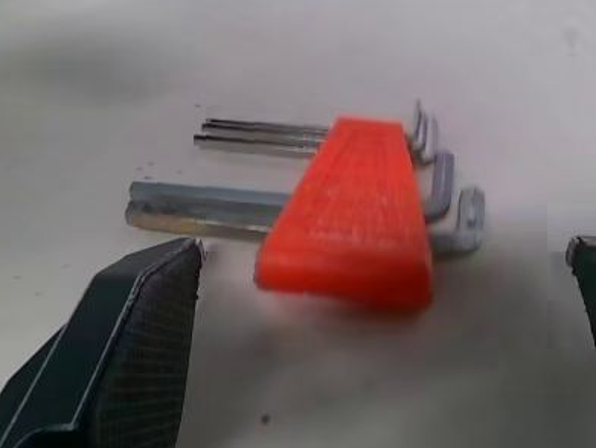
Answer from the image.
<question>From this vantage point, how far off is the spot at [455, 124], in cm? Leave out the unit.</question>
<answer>12.7</answer>
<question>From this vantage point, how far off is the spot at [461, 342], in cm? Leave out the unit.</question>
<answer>9.6</answer>
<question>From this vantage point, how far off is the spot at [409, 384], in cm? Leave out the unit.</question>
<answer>9.1</answer>
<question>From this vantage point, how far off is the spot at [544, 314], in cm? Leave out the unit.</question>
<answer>9.9</answer>
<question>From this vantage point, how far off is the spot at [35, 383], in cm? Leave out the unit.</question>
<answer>6.1</answer>
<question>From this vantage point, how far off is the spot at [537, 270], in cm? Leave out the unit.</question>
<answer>10.4</answer>
